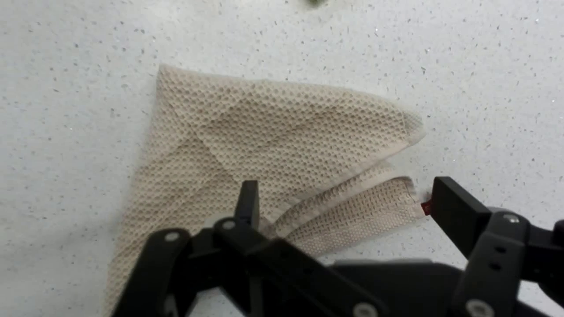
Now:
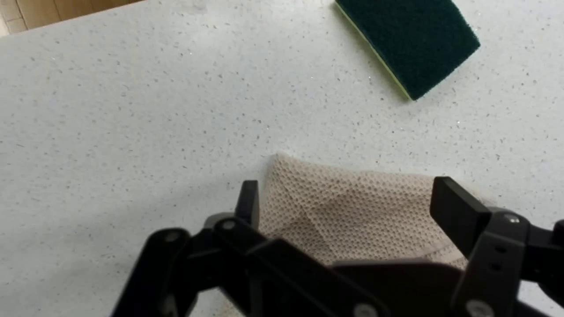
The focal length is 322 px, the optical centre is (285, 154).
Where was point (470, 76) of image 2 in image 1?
out of view
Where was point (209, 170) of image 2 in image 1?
[86, 93]
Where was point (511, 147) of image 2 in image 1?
[437, 59]
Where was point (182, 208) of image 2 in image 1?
[59, 142]
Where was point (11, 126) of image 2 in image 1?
out of view
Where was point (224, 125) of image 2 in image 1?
[99, 36]
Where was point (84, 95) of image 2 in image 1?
out of view
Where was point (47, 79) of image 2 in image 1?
out of view
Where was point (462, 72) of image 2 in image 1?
out of view
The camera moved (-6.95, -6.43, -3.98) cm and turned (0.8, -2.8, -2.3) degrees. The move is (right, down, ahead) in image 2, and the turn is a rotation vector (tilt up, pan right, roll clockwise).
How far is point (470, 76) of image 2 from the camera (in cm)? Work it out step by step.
Match in image 1: out of view, so can't triangulate
Depth by eye: about 28.9 cm
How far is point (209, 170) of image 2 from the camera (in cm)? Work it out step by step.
Match in image 1: (86, 93)
Lens distortion: small
With the camera's turn undone = (86, 93) rotated by (-0.8, 2.8, 2.3) degrees = (110, 92)
Shift in x = 110 - 209 = -99 px
Pixels from centre = 110 - 285 = -175 px
Depth = (focal length * move right - pixels from centre * move ahead) / shift = (322 * (-6.95) - (-175) * (-3.98)) / (-99) = (-2237.9 - 696.5) / (-99) = -2934.4 / (-99) = 29.6 cm
